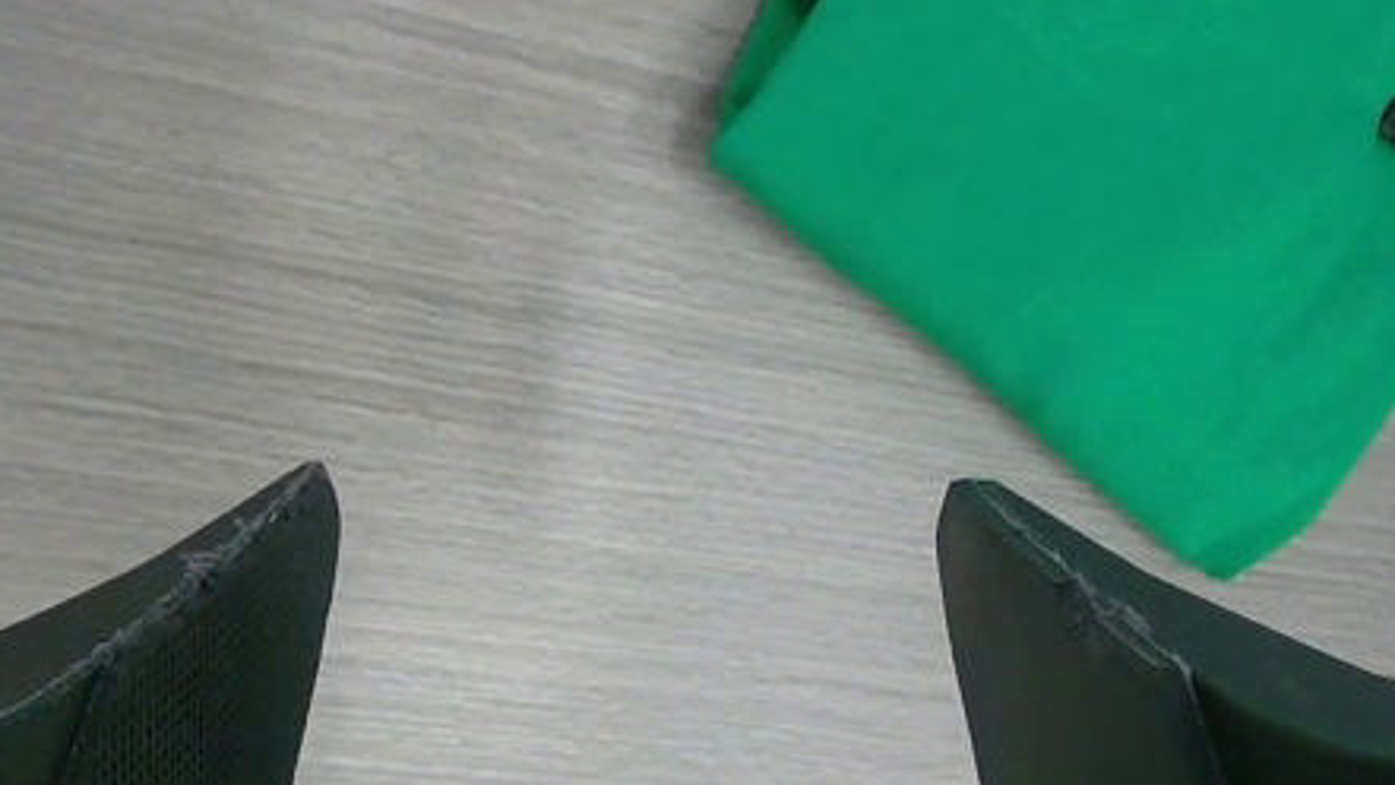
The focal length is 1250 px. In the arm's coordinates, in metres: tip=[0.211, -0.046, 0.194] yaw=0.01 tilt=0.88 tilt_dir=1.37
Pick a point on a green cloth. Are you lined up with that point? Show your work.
Green cloth: at (1092, 26)
Spot straight below the gripper: (478, 405)
Offset right in the picture ≈ 0.166 m
Offset up in the picture ≈ 0.104 m
Picture right, in the arm's axes = (cos(yaw), sin(yaw)) = (cos(0.01), sin(0.01)) = (1.000, 0.010)
Picture up, in the arm's axes = (-sin(yaw), cos(yaw)) = (-0.010, 1.000)
Move = offset right × picture right + offset up × picture up = 0.166 × (1.000, 0.010) + 0.104 × (-0.010, 1.000) = (0.165, 0.106) m
New position = tip + move = (0.211, -0.046) + (0.165, 0.106) = (0.376, 0.060) m
Length of the move = √(0.165² + 0.106²) = 0.196 m
Lined up (within 0.02 m)? 0.196 ≥ 0.02, so no
